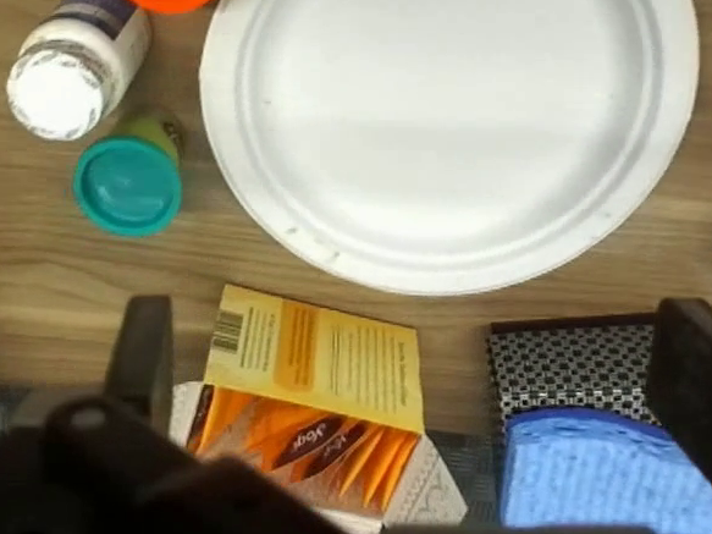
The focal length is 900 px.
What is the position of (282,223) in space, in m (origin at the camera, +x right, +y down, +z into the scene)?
(-0.038, -0.022, 0.453)

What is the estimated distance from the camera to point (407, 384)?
0.469 metres

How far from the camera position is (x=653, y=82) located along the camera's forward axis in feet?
1.344

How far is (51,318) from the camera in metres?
0.513

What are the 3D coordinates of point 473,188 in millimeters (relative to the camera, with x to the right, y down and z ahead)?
(58, -40, 460)

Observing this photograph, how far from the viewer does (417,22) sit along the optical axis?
16.12 inches

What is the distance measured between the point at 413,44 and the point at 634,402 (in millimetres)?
203

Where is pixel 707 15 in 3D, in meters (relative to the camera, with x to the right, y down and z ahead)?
(0.153, -0.112, 0.410)

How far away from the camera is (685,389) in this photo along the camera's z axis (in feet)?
0.516

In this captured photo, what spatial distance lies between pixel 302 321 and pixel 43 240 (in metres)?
0.151

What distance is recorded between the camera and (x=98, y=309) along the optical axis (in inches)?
20.03

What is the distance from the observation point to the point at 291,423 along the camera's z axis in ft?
1.543

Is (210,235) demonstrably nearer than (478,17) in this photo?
No

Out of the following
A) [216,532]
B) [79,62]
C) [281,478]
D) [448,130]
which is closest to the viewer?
[216,532]

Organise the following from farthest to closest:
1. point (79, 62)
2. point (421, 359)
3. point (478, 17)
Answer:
point (421, 359), point (478, 17), point (79, 62)

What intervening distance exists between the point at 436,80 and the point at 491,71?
0.025 m

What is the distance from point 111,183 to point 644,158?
0.805 ft

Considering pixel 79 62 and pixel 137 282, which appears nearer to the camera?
pixel 79 62

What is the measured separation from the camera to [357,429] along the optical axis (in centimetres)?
45.7

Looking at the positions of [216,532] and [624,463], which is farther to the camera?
[624,463]

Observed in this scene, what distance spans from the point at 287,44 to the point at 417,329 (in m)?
0.182

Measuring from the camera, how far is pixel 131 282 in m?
0.497

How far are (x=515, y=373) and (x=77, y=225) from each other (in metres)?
0.243
